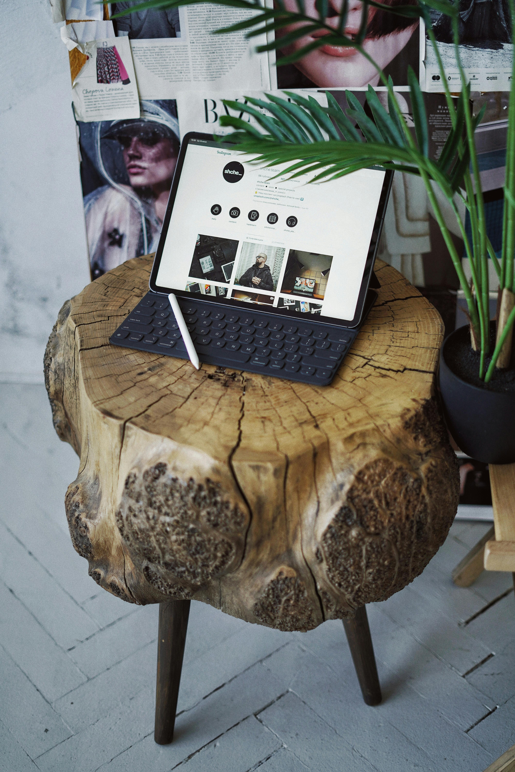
1. Estimate depth: the wooden stump table. Use cm.
96 cm
2. Find the distance between the black keyboard and the camera. Use cm.
111 cm
3. Give the 3D distance separating the wooden stump table near x=253, y=473 and the black keyboard near x=239, y=338. Use cm.
22 cm
4. need distance the keyboard key near x=222, y=354 to the surface at x=251, y=206
Use cm.
21 cm
